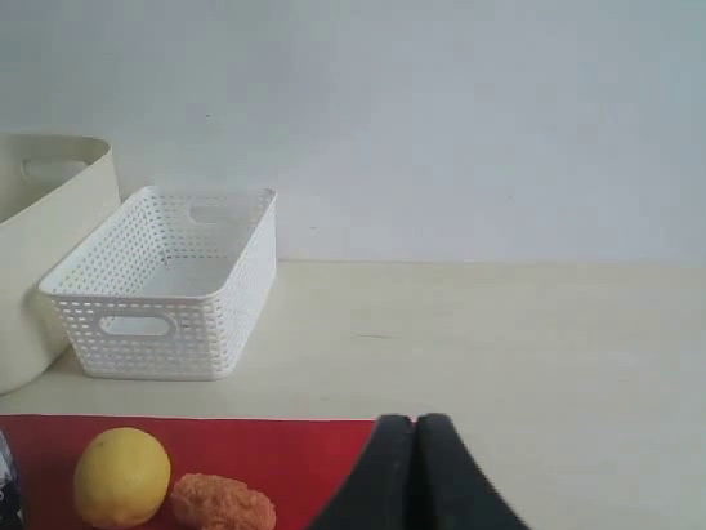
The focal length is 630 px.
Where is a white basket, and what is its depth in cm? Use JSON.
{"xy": [147, 312], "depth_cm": 49.2}
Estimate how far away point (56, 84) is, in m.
0.613
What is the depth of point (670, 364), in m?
0.553
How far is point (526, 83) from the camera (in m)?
0.594
